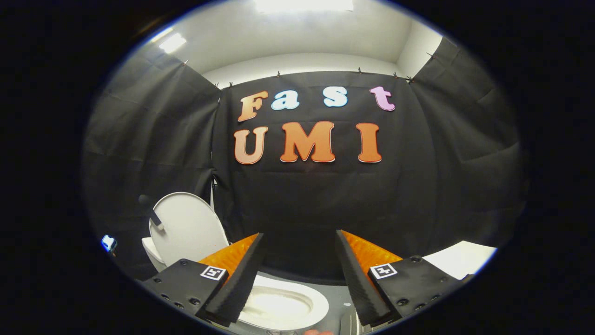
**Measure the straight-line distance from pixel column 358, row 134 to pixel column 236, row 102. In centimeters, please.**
129.4 cm

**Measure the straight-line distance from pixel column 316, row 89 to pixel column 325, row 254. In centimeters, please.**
161.0 cm

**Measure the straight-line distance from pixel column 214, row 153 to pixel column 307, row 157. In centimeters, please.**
94.9 cm

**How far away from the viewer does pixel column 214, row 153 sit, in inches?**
52.6 in

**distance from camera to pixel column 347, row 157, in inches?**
41.2 in

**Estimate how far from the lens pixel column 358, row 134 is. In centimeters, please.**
104.2 cm

